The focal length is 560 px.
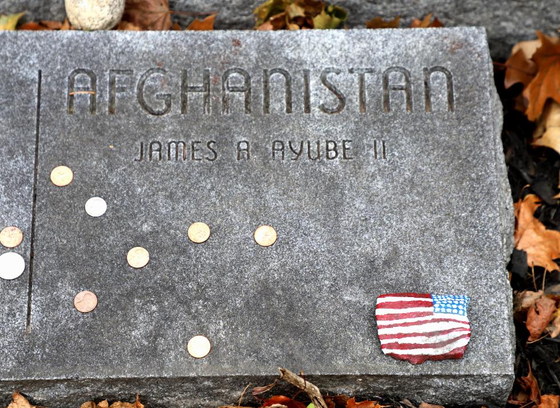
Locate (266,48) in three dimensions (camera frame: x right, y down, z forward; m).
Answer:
(-0.07, -0.74, 2.67)

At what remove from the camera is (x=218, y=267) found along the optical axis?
8.02ft

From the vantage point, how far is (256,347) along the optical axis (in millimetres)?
2344

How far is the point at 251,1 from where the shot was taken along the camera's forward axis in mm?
3156

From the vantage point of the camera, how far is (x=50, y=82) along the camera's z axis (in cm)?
262

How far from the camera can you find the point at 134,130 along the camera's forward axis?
8.44 feet

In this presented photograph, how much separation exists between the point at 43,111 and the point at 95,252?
71 centimetres

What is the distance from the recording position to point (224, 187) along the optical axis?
253 centimetres

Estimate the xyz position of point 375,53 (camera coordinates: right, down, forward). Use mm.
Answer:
(452, -716, 2672)

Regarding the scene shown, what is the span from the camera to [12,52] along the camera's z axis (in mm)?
2639

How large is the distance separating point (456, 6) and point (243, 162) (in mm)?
1582

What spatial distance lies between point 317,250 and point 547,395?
4.23ft

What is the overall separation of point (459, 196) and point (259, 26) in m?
1.50

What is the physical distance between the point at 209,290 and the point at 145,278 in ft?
0.92

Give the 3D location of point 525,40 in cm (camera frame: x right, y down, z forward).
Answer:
(140, -93, 320)

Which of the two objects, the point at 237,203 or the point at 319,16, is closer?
the point at 237,203

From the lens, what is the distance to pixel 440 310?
7.70 feet

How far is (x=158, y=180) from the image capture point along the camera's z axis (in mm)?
2527

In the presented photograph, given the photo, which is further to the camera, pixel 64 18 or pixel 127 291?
pixel 64 18

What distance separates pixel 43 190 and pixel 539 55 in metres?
2.63

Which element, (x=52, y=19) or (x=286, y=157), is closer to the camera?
(x=286, y=157)
